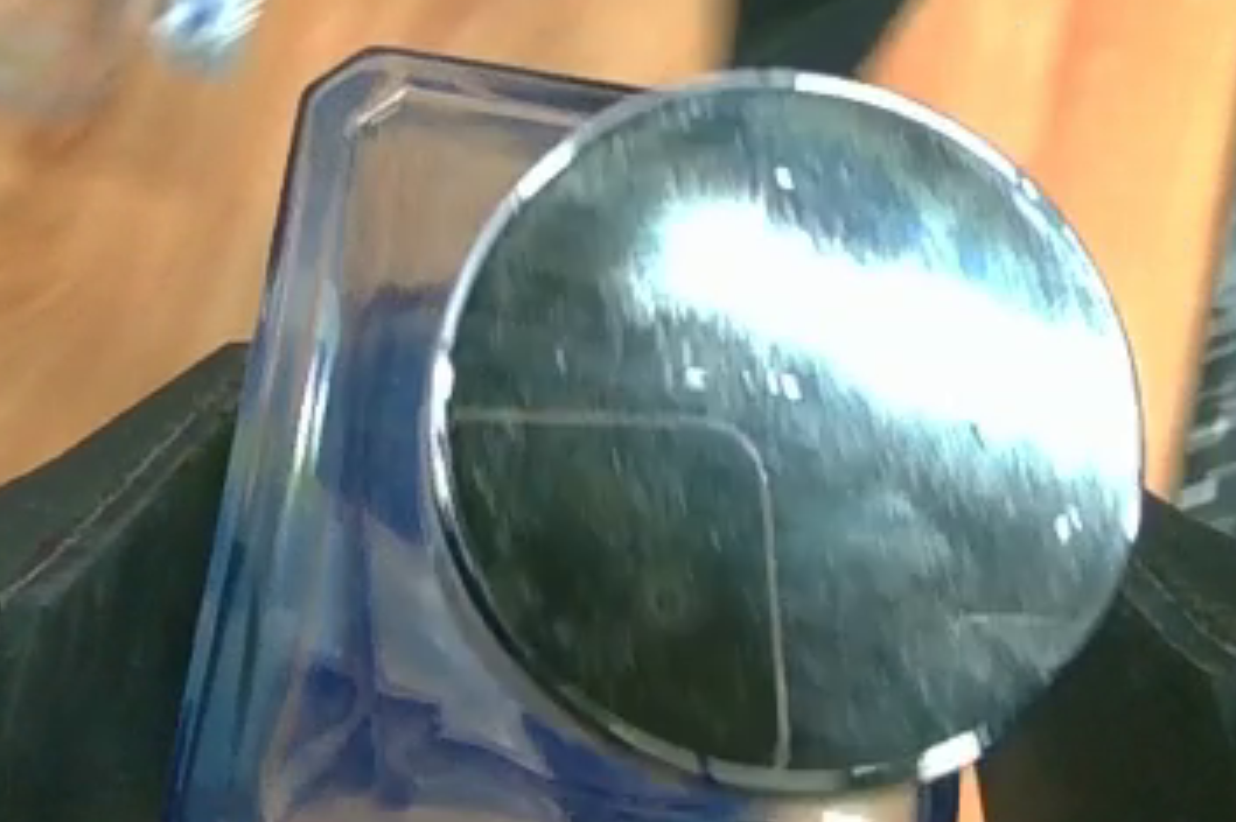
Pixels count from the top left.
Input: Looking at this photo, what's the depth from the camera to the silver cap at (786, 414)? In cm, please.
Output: It's roughly 8.7 centimetres from the lens.
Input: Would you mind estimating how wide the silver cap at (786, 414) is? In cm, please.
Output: 4.1 centimetres
